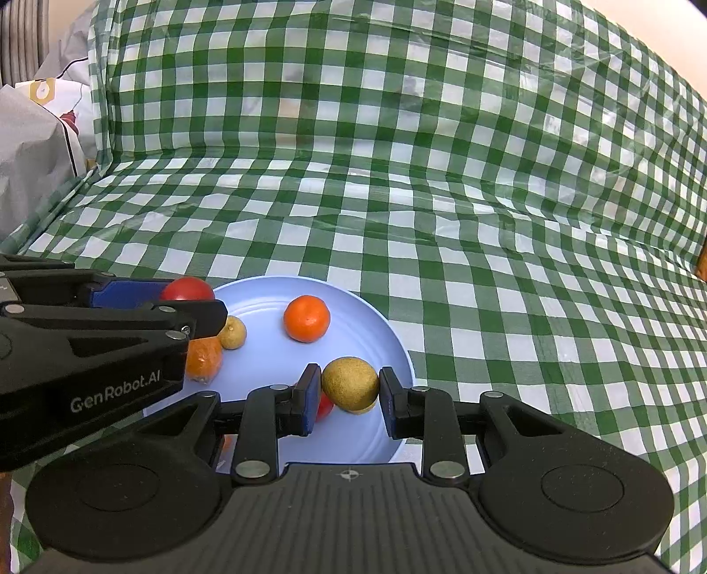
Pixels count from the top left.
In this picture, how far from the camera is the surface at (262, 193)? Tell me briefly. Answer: The surface at (262, 193) sits 41.9 centimeters from the camera.
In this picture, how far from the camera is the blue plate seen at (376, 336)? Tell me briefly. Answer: The blue plate seen at (376, 336) sits 26.6 centimeters from the camera.
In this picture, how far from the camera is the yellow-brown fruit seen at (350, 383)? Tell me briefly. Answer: The yellow-brown fruit seen at (350, 383) sits 13.4 centimeters from the camera.
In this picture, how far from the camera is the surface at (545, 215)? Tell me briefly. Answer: The surface at (545, 215) sits 48.5 centimeters from the camera.
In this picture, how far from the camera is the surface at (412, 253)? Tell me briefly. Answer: The surface at (412, 253) sits 36.4 centimeters from the camera.
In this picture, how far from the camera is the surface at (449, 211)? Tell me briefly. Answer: The surface at (449, 211) sits 42.7 centimeters from the camera.
